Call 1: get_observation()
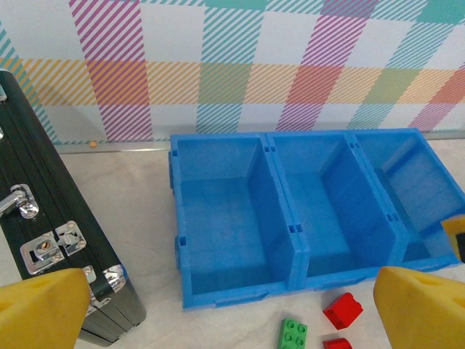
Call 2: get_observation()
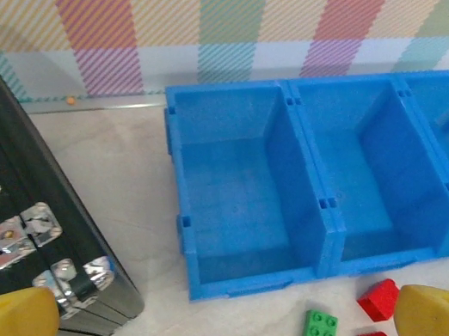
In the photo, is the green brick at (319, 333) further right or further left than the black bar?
Right.

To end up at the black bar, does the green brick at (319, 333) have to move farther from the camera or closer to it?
Closer.

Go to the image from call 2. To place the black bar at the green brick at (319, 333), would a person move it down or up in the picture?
Down.

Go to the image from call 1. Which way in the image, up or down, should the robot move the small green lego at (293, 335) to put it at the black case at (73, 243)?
Up.

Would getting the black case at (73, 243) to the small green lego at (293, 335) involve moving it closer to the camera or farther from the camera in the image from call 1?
Farther.

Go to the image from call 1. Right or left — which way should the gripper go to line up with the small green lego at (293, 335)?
Right.

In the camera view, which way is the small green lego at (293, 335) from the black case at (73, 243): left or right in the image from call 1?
Right.

